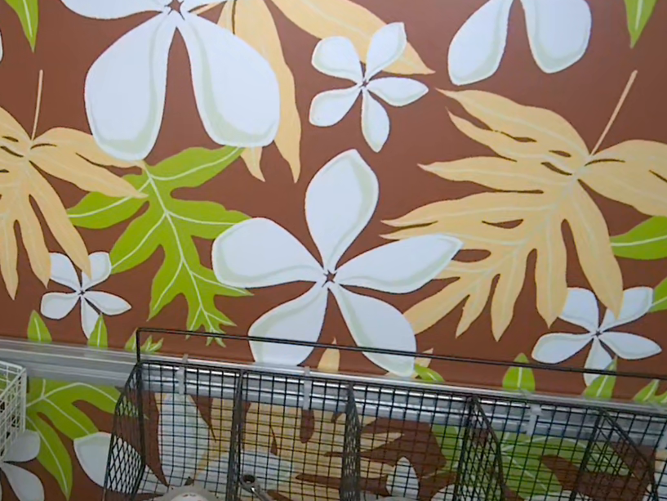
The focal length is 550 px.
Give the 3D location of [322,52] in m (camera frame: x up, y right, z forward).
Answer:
(0.158, -0.015, 0.501)

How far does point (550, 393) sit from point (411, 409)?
0.447 feet

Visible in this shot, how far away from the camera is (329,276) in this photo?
1.844 feet

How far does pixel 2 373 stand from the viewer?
20.81 inches

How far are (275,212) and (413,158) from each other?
12.8cm

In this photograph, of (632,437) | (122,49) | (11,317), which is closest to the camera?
(122,49)

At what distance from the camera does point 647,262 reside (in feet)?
1.913

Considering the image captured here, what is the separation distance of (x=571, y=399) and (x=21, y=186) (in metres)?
0.580

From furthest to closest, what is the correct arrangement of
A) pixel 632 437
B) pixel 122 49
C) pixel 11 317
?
1. pixel 632 437
2. pixel 11 317
3. pixel 122 49

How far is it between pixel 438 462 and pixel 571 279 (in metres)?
0.218

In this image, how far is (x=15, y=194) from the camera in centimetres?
50.4

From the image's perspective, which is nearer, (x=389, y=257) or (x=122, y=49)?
(x=122, y=49)

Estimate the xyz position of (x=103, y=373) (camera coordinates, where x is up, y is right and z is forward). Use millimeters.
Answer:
(-126, -251, 557)

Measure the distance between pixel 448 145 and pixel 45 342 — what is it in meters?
0.449

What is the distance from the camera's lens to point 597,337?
1.973ft

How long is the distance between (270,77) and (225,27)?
0.184 feet

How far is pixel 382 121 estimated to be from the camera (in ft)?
1.716

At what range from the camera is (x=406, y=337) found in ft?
1.930

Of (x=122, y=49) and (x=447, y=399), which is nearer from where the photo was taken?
(x=122, y=49)

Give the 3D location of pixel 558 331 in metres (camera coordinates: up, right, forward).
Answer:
(-0.074, 0.199, 0.597)

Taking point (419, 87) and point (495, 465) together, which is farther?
point (495, 465)

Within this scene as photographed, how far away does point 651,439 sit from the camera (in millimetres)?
603

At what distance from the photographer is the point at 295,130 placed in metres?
0.518
